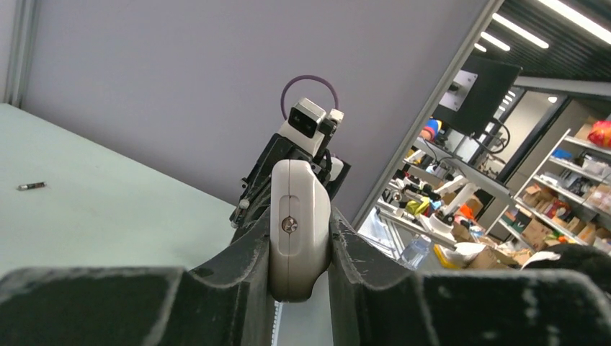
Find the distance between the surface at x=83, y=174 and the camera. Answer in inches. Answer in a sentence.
Along the camera's viewing axis, the surface at x=83, y=174 is 28.1 inches out.
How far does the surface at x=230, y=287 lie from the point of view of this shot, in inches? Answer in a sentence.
The surface at x=230, y=287 has a depth from the camera of 2.0 inches.
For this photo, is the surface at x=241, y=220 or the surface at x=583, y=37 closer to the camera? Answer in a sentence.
Of the surface at x=241, y=220 and the surface at x=583, y=37, the camera is closer to the surface at x=241, y=220.
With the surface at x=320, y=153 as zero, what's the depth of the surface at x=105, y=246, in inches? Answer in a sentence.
Measured from the camera, the surface at x=105, y=246 sits behind the surface at x=320, y=153 by 3.5 inches.
